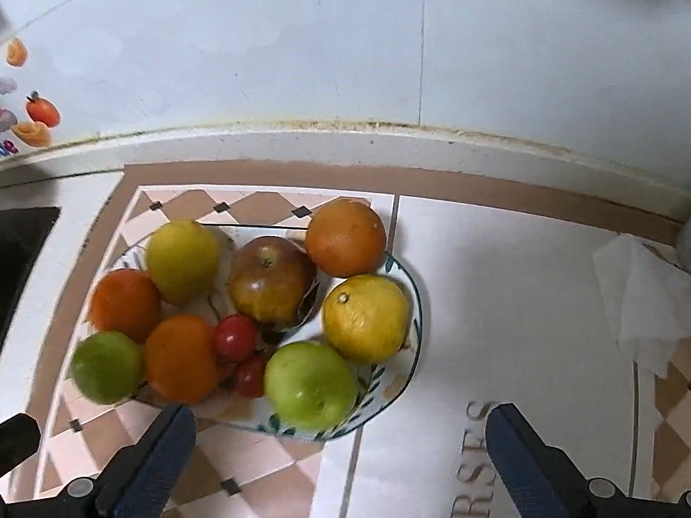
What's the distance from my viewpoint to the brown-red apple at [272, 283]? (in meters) 0.241 meters.
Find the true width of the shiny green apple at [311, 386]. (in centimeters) 5.3 centimeters.
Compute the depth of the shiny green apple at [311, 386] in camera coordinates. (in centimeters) 21.2 centimeters.
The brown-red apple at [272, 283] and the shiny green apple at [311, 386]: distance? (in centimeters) 7.1 centimeters.
